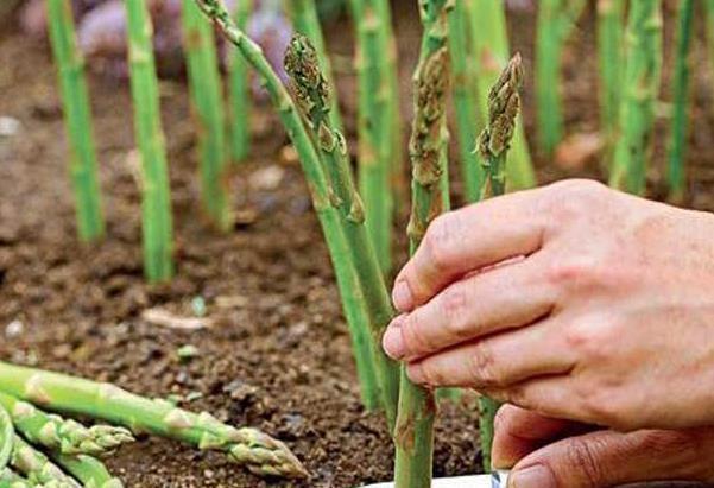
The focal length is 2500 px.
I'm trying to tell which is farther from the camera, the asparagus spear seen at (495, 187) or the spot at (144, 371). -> I'd go with the spot at (144, 371).
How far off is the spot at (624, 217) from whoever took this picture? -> Approximately 3.6 feet.
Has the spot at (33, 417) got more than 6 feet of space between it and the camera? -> Nope.
